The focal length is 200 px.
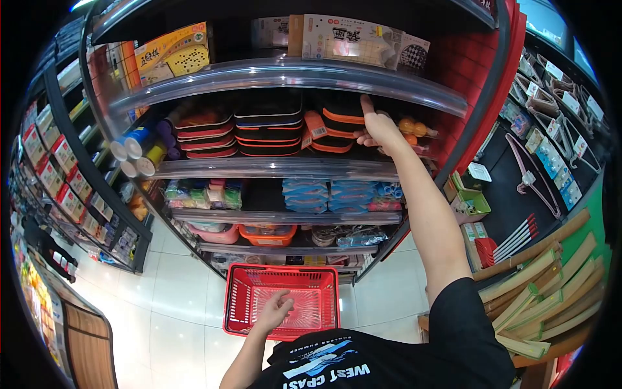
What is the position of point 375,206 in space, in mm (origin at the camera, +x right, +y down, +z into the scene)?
(221, 31, 690)

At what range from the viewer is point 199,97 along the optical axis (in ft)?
1.736

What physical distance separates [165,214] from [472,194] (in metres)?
2.421

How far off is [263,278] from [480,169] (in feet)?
7.023

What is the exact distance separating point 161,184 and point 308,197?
22.34 inches

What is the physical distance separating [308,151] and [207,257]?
89.3cm

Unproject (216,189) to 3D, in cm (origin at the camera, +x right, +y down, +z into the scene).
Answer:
(-31.9, -2.6, 60.5)

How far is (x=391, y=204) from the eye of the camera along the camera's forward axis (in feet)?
2.304

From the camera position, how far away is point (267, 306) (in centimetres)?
47.4

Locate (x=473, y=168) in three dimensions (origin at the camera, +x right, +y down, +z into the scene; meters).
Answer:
(1.574, -0.289, 1.478)

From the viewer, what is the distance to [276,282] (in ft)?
2.985

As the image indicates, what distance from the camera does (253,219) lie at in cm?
73.3

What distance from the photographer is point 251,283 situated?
0.909 m

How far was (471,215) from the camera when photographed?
53.87 inches

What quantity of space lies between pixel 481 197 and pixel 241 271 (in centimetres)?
219.4

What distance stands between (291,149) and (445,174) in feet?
1.413

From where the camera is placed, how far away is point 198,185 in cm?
59.5

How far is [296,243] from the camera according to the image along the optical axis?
943 mm
